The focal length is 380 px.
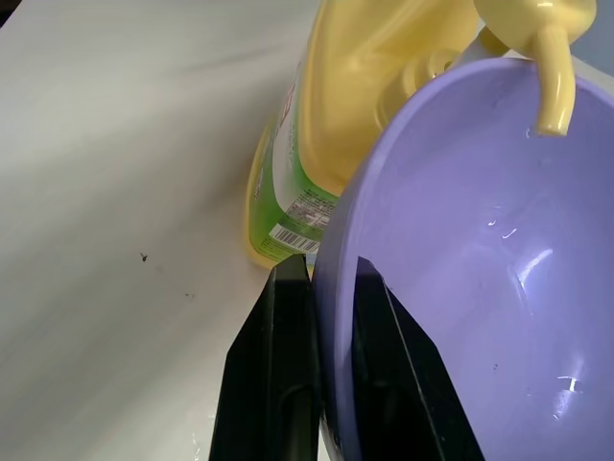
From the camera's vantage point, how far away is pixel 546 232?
0.142 m

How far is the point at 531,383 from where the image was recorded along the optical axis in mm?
143

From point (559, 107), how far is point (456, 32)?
8.4 centimetres

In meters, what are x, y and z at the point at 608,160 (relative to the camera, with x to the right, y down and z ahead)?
(0.099, -0.022, 0.121)

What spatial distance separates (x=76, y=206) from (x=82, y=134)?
0.059m

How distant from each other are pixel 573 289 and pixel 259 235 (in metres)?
0.160

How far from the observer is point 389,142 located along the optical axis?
73 millimetres

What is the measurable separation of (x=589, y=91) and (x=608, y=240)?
6.5 cm

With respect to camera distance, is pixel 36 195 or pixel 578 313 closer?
pixel 578 313

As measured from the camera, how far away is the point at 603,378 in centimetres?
14.2

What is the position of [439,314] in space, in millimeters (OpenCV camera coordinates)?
(49, 30, 133)

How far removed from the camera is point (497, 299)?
0.466ft

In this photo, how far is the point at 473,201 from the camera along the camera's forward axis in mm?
134

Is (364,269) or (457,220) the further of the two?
(457,220)

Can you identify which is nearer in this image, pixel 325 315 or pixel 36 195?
pixel 325 315

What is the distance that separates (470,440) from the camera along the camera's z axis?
5.5 centimetres

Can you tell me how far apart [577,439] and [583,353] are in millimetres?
31

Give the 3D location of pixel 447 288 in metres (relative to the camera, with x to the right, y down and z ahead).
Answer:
(0.052, 0.021, 0.135)

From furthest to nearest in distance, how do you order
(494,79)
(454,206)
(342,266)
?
(454,206), (494,79), (342,266)

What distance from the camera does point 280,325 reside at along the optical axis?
0.065m

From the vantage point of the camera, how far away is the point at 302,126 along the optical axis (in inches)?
6.89

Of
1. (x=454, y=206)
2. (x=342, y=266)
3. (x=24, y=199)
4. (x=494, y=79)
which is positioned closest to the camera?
(x=342, y=266)

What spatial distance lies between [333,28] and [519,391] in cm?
17.5
